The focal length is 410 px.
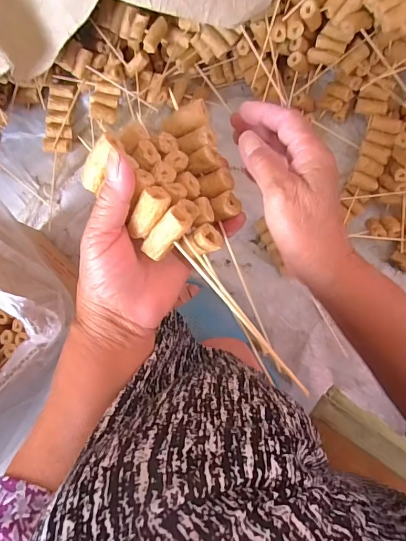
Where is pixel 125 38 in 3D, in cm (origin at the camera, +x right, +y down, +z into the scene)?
(-10.5, -31.5, 56.8)

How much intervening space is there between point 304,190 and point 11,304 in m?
0.212

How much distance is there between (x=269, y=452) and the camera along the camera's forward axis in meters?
0.176

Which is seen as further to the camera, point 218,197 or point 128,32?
point 128,32

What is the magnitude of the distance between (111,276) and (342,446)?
1.180ft

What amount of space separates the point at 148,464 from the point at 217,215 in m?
0.195

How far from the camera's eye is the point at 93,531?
143mm

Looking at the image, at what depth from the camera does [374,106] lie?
0.575 m

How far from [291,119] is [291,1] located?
326 mm

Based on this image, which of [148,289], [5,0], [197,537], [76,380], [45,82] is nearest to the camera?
[197,537]

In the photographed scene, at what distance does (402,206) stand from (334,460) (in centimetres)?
34.0

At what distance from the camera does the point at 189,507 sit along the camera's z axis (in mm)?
149

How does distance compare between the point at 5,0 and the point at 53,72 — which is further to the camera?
the point at 53,72

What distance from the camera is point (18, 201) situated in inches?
24.21

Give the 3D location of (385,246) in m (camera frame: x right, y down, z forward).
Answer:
(0.259, -0.033, 0.594)

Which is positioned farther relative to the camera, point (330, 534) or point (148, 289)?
point (148, 289)

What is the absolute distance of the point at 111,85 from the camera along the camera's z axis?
589 millimetres

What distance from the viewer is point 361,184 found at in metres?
0.568

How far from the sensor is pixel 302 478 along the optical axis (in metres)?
0.180

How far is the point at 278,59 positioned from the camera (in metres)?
0.569

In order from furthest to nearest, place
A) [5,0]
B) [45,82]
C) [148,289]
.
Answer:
[45,82]
[5,0]
[148,289]

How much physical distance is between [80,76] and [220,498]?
0.590m

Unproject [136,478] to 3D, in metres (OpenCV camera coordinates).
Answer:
(-0.026, 0.081, 0.157)
